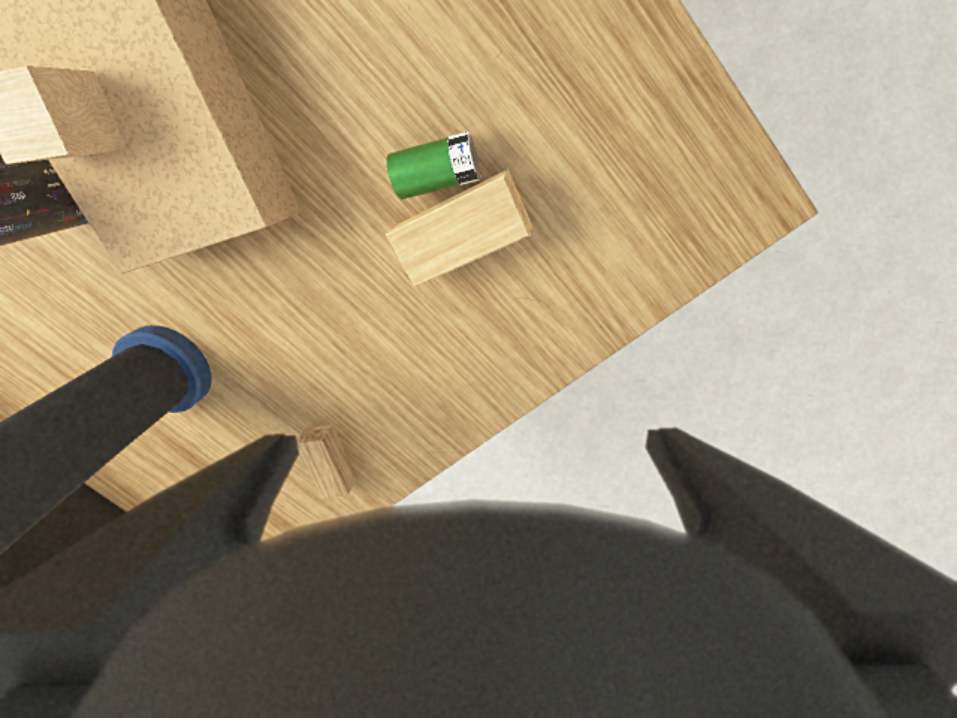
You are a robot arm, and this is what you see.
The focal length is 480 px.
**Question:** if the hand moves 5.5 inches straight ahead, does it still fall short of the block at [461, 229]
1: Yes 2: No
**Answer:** 1: Yes

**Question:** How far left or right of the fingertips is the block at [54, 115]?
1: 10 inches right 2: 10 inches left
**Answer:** 2: 10 inches left

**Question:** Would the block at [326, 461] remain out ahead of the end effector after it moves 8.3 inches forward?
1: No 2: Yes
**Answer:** 2: Yes

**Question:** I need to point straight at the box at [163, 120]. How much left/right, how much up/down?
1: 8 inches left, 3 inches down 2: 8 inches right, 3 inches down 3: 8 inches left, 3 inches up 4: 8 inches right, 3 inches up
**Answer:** 3: 8 inches left, 3 inches up

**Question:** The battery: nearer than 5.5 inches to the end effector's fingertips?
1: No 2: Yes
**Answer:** 1: No

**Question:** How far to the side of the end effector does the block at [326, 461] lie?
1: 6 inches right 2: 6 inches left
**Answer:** 2: 6 inches left

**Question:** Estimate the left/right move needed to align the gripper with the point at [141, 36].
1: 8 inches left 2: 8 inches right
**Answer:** 1: 8 inches left

